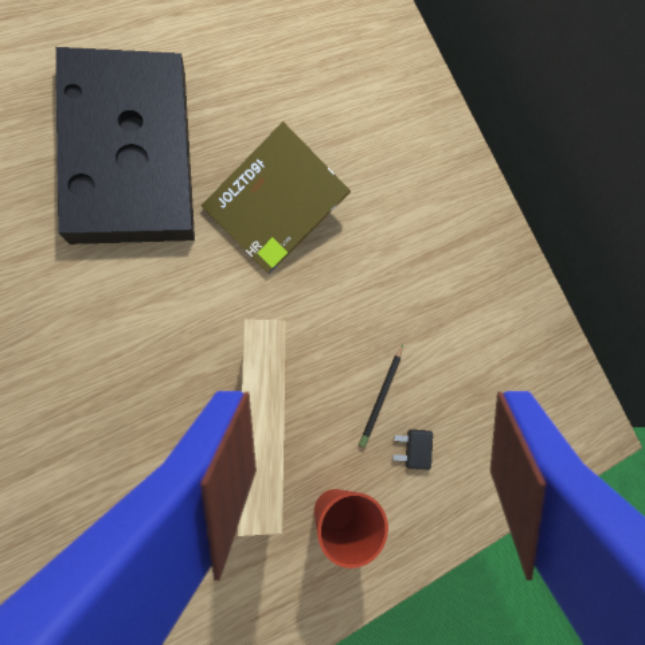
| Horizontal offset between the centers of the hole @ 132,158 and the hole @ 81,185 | 60 millimeters |
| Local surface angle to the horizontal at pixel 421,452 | 0° |
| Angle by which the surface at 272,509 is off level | 0° |
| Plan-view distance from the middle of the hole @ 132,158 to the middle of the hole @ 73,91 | 96 millimeters |
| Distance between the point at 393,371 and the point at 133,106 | 417 millimeters |
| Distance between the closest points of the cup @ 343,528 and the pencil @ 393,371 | 51 millimeters |
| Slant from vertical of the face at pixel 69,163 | 90° |
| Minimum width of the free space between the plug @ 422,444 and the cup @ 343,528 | 62 millimeters |
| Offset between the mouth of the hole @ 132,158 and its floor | 7 millimeters |
